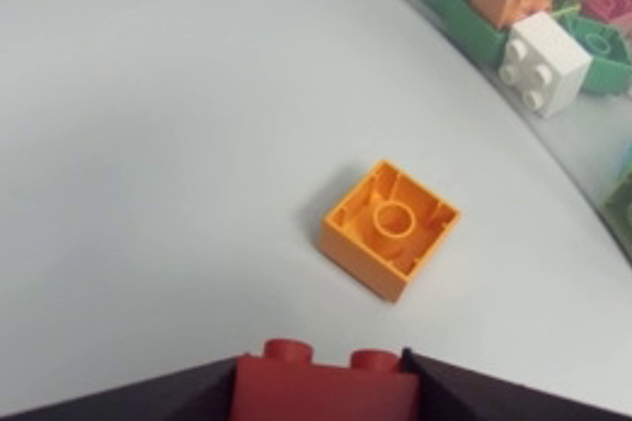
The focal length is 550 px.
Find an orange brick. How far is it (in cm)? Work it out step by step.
Location: (388, 223)
Opposite edges: (351, 271), (416, 184)
Span in pixels = √((416 - 351)² + (271 - 184)²) = 109 px
Actual span ≈ 3.5 cm
Distance = focal length · actual span / span in pixels = 550 · 3.5 / 109 = 17.7 cm
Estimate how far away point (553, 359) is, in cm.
17.3
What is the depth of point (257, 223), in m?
0.188
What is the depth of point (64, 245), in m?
0.176
